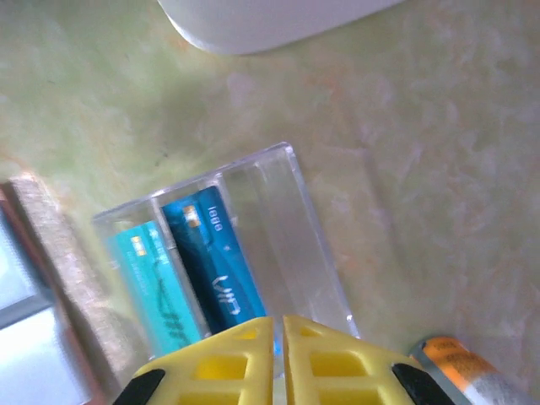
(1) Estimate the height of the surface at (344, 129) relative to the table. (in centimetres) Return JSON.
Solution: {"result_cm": 0.0}
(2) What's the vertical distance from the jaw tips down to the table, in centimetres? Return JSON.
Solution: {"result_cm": 11.4}
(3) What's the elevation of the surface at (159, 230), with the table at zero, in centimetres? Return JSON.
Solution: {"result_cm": 4.6}
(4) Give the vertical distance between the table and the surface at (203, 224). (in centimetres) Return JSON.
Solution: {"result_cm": 4.5}
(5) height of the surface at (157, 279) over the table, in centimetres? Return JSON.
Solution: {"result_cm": 3.3}
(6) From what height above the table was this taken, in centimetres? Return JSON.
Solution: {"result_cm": 20.4}
